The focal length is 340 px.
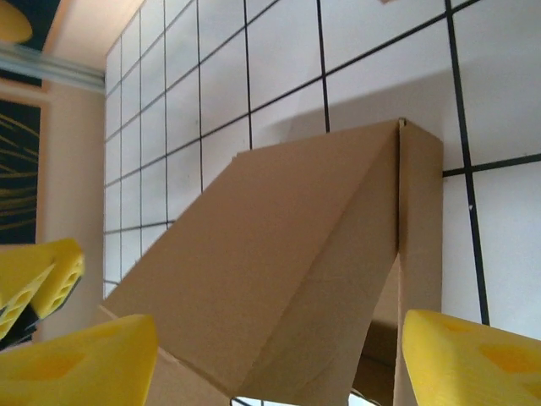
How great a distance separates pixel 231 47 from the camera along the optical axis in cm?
38.3

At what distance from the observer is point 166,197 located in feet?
1.618

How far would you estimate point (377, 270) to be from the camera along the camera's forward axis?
0.557 feet

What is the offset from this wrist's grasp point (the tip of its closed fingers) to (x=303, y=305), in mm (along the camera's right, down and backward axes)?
(11, 5, -41)

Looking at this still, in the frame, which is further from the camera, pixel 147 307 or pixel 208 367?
pixel 147 307

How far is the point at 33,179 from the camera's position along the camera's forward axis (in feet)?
2.357

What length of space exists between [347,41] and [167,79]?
0.331m

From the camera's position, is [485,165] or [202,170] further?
[202,170]

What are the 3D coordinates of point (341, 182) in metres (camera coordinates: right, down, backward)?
(0.036, -0.012, -0.171)

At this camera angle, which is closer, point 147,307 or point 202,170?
point 147,307

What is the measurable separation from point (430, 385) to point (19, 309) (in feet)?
0.775

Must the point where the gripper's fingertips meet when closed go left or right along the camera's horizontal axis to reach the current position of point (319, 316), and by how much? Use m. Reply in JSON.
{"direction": "right", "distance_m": 0.019}

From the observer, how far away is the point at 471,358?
64 millimetres

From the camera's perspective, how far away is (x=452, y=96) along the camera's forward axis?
204 millimetres

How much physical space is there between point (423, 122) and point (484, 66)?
0.044m

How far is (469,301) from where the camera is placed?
192 millimetres

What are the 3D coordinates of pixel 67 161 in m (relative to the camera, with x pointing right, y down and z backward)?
(-0.469, -0.103, -0.764)

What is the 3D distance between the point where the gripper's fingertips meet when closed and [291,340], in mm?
39

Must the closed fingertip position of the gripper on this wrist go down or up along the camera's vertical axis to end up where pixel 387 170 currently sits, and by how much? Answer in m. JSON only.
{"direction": "up", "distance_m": 0.053}

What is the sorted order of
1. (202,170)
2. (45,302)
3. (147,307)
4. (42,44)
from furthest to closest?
(42,44) > (202,170) > (45,302) > (147,307)

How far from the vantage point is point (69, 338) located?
7.6 cm

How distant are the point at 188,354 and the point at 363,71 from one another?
0.739ft

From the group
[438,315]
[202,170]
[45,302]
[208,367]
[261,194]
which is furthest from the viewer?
[202,170]

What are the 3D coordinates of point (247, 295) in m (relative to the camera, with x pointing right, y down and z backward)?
(-0.010, 0.039, -0.145)

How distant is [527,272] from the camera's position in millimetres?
173

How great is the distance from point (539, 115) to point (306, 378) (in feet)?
0.576
